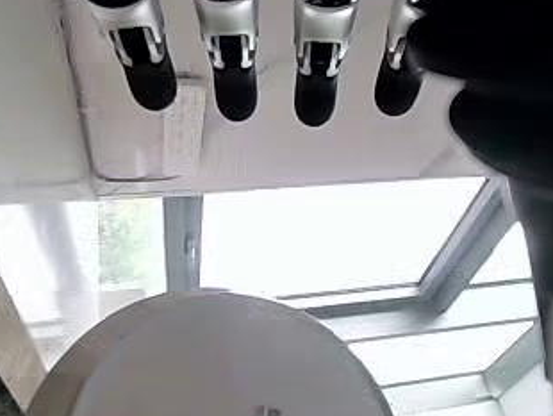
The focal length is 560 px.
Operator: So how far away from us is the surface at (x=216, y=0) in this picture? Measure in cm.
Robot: About 14.3cm
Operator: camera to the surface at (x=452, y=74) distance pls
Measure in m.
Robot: About 0.060m
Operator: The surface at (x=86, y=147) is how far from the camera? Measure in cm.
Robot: About 62.7cm
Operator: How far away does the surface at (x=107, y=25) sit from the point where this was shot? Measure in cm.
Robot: About 15.1cm
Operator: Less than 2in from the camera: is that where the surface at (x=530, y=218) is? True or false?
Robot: False
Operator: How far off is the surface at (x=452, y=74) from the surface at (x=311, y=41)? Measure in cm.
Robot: About 10.3cm
